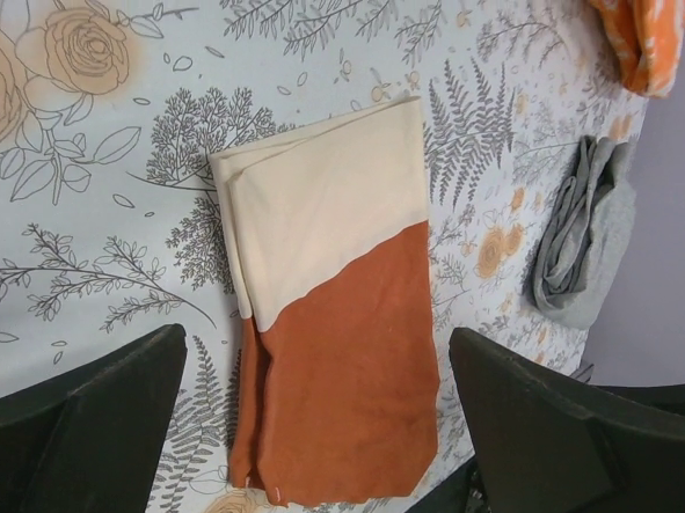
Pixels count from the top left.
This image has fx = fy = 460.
If the orange cloth at (x=643, y=28) were dragged vertically to the bottom of the photo, would the bottom-right quarter contain it?
=> yes
To hold on to the orange cloth at (x=643, y=28) with a single half-width crop, which side should I cut away, left or right?
=> left
